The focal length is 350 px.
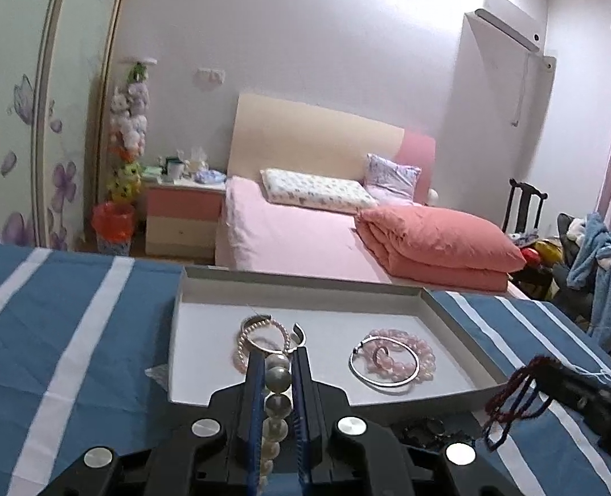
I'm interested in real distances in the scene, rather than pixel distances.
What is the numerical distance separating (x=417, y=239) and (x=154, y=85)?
178.5 cm

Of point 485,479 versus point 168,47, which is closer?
point 485,479

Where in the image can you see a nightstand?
(183, 215)

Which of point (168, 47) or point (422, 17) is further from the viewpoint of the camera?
point (422, 17)

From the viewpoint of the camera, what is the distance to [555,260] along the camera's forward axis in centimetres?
196.4

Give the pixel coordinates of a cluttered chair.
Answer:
(610, 266)

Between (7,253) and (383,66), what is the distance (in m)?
2.45

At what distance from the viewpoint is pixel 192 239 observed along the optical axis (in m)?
2.00

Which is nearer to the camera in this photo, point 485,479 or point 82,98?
point 485,479

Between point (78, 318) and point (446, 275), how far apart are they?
1.35 metres

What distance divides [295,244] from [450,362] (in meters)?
1.11

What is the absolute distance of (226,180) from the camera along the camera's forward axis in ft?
6.90

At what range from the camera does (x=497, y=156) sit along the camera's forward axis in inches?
106.83

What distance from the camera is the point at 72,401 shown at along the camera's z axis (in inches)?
8.07

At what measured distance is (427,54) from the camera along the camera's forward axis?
2236 mm

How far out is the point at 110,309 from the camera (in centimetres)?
32.5

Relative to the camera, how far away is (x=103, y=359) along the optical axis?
0.844ft

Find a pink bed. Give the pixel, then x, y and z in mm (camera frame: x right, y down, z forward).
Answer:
[296, 238], at (-36, -43, 1512)

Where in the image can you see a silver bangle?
(385,380)

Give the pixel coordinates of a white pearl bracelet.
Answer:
(277, 403)

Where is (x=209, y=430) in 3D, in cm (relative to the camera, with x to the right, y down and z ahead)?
(-2.1, 4.1, 6.9)

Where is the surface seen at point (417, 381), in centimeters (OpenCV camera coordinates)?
(11.7, 13.5, 32.9)

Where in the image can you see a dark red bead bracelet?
[516, 397]
